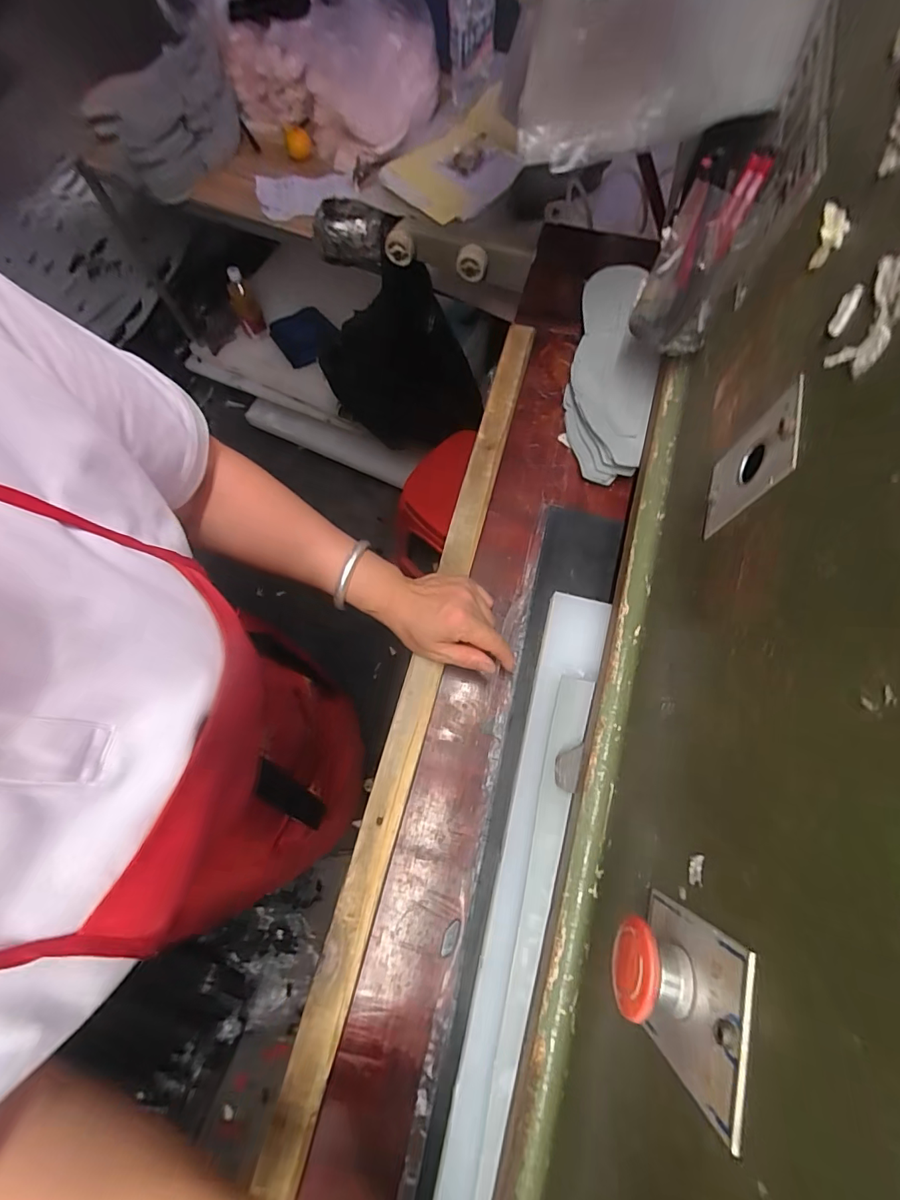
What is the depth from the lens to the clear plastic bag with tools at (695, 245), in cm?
40.5
